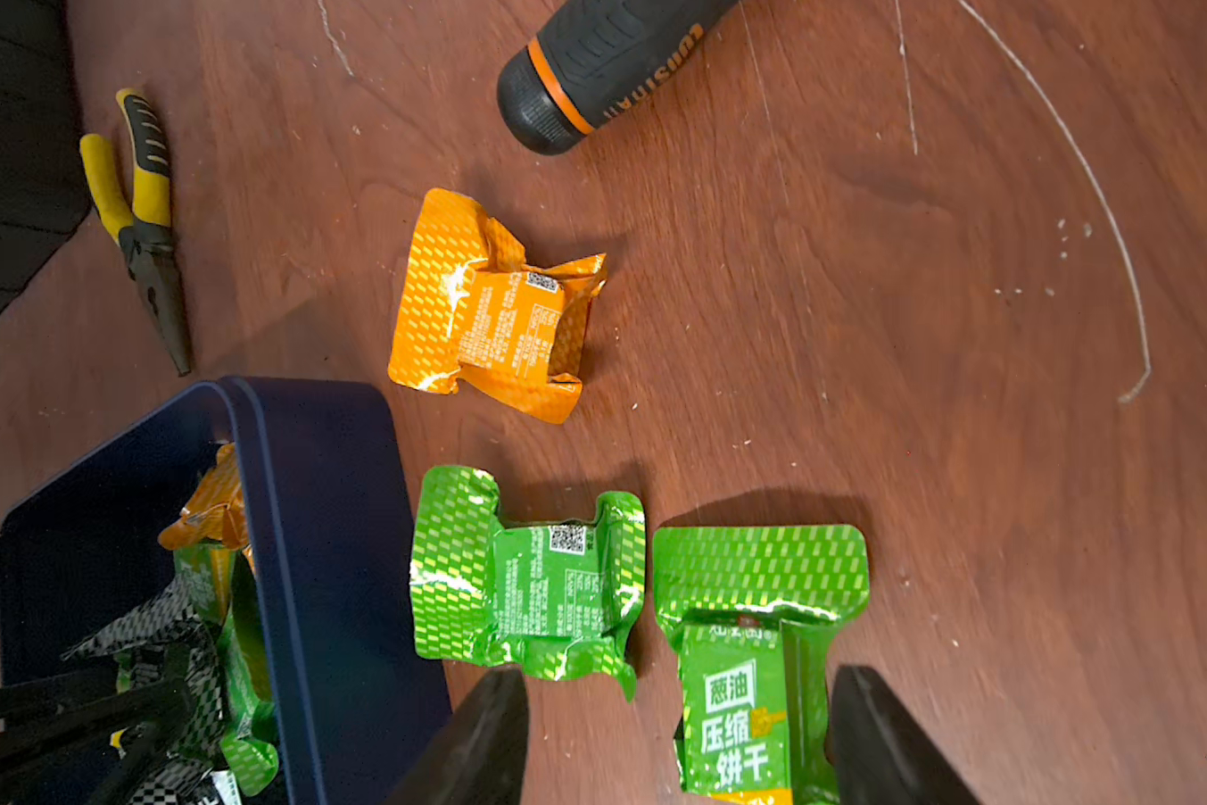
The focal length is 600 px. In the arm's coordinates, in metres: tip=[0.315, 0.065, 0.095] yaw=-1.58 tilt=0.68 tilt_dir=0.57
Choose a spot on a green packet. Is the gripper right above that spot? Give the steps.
Green packet: pixel (749, 674)
Going straight down, the gripper lands at: (800, 597)
Error right in the image ≈ -0.012 m
Error up in the image ≈ -0.018 m
Image right, in the arm's axes = (cos(yaw), sin(yaw)) = (cos(-1.58), sin(-1.58)) = (-0.009, -1.000)
Image up, in the arm's axes = (-sin(yaw), cos(yaw)) = (1.000, -0.009)
Move = error right × image right + error up × image up = -0.012 × (-0.009, -1.000) + (-0.018) × (1.000, -0.009) = (-0.018, 0.012) m
New position = tip + move = (0.315, 0.065) + (-0.018, 0.012) = (0.297, 0.077) m
Distance to move = √((-0.018)² + 0.012²) = 0.022 m
Lined up (within 0.02 m)? 0.022 ≥ 0.02, so no
